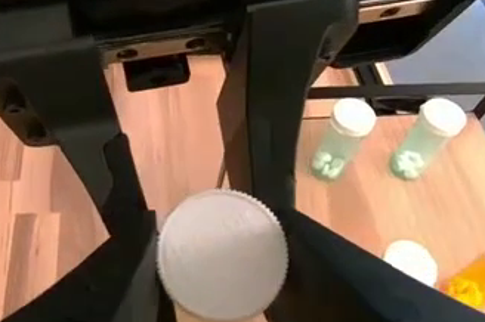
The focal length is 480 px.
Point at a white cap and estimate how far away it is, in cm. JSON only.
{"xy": [221, 241], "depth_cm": 9.6}
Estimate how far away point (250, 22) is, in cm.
12.8
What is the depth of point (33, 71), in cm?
12.0
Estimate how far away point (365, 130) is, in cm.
29.6
